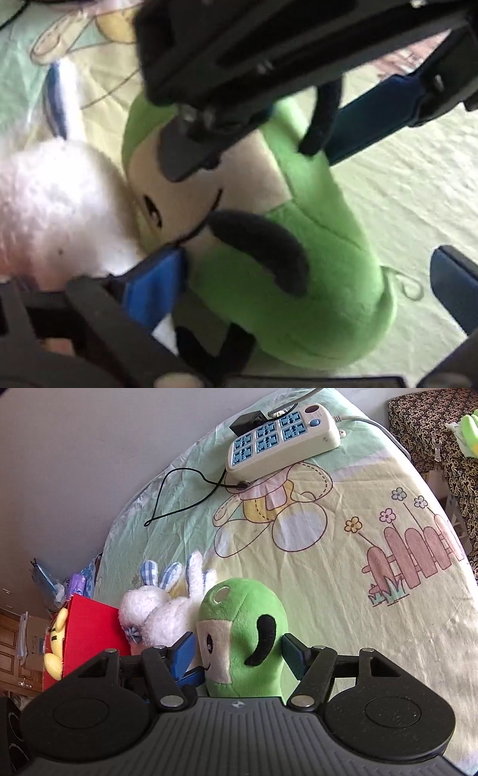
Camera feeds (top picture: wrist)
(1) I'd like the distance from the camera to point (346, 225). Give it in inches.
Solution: approx. 6.0 inches
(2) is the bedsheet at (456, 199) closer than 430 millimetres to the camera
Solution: yep
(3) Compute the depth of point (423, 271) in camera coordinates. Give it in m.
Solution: approx. 0.194 metres
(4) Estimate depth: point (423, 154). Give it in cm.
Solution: approx. 22.2 centimetres
